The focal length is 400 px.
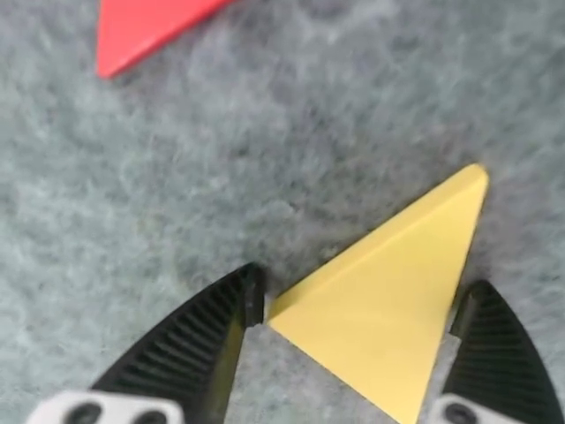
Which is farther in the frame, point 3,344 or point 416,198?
point 3,344

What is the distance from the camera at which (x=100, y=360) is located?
14.2cm

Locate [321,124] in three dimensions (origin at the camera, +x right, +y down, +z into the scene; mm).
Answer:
(7, -20, 92)

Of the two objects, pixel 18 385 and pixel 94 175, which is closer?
pixel 94 175

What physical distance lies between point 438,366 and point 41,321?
0.133m

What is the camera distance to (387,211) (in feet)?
0.334

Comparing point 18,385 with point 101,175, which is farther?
point 18,385

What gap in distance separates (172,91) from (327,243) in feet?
0.178

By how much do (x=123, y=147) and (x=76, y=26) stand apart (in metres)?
0.028

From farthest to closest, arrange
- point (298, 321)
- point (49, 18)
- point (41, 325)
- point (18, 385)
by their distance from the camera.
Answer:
point (18, 385), point (41, 325), point (298, 321), point (49, 18)

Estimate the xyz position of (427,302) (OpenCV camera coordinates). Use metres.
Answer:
(0.037, 0.025, 0.109)

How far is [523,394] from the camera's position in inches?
3.06

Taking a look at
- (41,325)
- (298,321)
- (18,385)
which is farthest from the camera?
(18,385)

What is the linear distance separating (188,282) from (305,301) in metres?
0.036

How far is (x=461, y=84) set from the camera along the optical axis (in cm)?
8.5

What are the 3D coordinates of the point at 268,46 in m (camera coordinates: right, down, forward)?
(-0.005, -0.035, 0.084)

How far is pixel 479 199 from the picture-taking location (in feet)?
0.303

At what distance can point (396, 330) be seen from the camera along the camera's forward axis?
0.378ft

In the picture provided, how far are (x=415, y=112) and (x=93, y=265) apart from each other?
0.099 m

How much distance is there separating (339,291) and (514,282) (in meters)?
0.048

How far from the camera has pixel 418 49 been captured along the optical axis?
82mm

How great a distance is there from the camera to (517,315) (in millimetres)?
116

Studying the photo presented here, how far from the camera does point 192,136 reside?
0.096 m
